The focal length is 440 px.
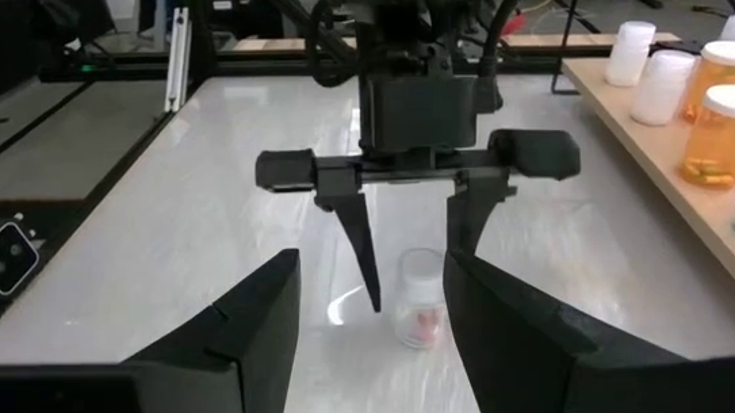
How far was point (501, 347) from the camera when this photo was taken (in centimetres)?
8.4

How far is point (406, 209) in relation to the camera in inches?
15.85

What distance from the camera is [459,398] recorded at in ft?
0.859

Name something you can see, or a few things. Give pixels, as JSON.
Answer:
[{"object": "clear bottle", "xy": [421, 299]}]

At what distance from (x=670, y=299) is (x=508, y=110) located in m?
0.296

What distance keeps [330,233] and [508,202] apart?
0.535ft

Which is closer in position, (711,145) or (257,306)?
(257,306)

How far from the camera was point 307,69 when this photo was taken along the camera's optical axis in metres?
0.646

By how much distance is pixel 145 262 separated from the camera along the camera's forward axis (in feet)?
1.158

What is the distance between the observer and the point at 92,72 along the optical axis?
26.72 inches

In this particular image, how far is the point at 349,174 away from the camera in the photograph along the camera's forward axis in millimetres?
238

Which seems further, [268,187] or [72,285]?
[72,285]

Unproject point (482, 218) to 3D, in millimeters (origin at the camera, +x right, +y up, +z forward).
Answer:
(63, -7, 247)

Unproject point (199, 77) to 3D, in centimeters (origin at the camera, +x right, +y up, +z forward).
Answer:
(-25.5, 19.5, 65.2)

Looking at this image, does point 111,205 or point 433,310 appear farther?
point 111,205

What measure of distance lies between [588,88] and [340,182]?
37.4 cm

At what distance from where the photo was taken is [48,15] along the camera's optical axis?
24.86 inches

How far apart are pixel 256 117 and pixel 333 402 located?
39.4cm
